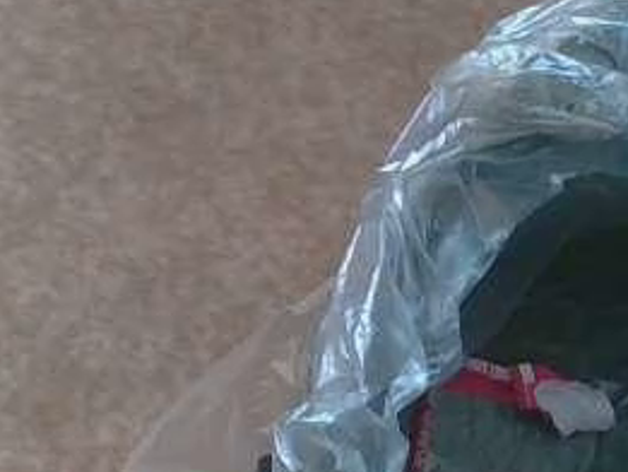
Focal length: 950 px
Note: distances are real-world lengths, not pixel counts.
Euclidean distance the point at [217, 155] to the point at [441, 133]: 14 inches
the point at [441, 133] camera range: 7 inches
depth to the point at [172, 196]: 20 inches
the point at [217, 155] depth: 21 inches
